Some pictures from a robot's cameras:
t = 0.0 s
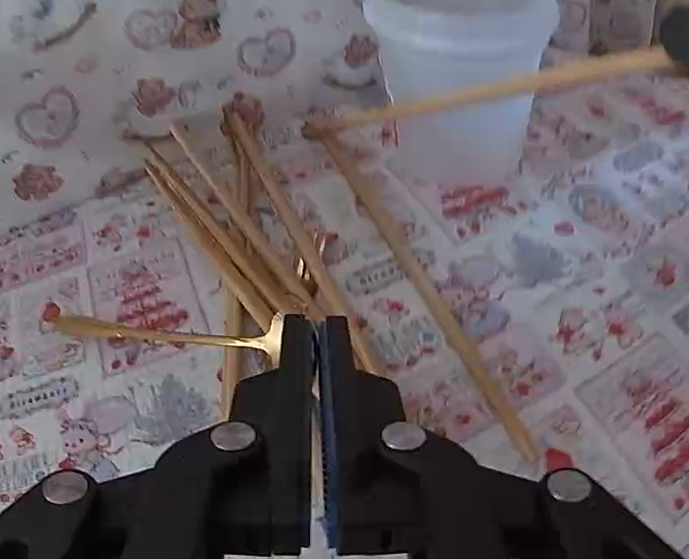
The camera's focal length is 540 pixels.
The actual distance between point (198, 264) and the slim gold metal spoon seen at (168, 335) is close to 4 centimetres.
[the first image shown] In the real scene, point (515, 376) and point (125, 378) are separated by 17 centimetres, point to point.
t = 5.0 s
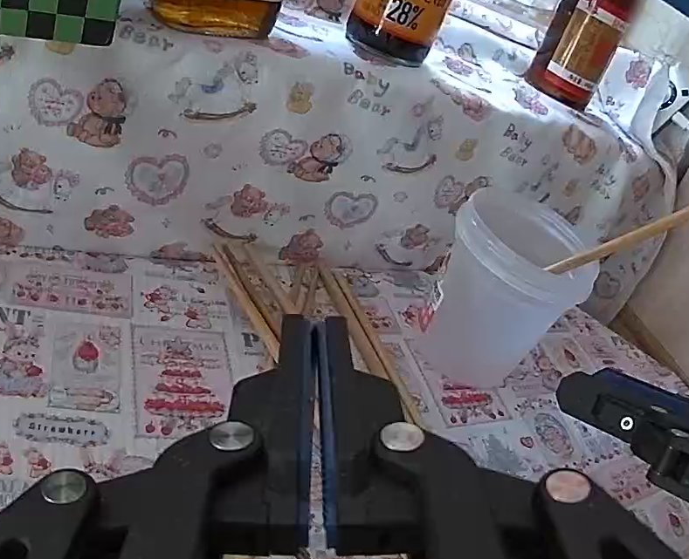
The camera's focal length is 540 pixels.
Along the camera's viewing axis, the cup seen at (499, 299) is 30 centimetres out.
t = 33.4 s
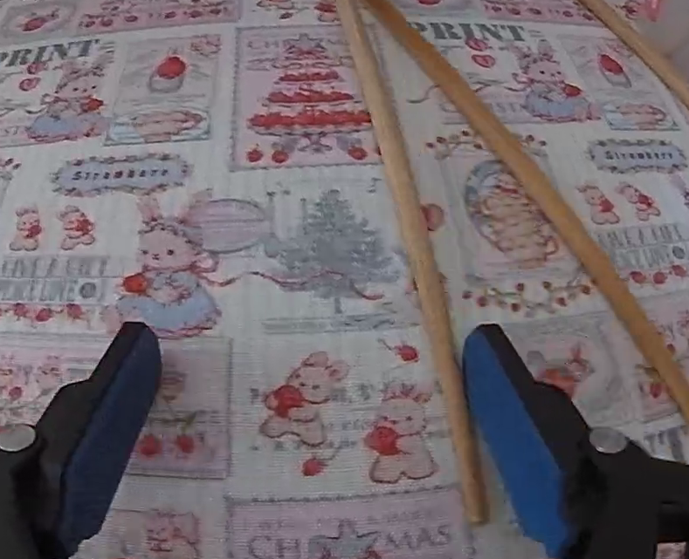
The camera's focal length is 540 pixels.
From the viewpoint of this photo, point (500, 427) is 10 centimetres away.
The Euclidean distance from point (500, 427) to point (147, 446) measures 8 centimetres.
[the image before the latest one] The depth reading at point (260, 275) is 36 centimetres.
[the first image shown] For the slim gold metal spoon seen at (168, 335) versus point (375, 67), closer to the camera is the slim gold metal spoon seen at (168, 335).
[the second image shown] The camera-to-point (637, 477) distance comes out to 33 centimetres.
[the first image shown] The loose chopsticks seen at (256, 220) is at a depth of 28 centimetres.
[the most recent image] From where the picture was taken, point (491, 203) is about 15 centimetres away.
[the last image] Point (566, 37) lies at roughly 20 centimetres from the camera.
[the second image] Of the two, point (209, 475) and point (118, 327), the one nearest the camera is point (209, 475).
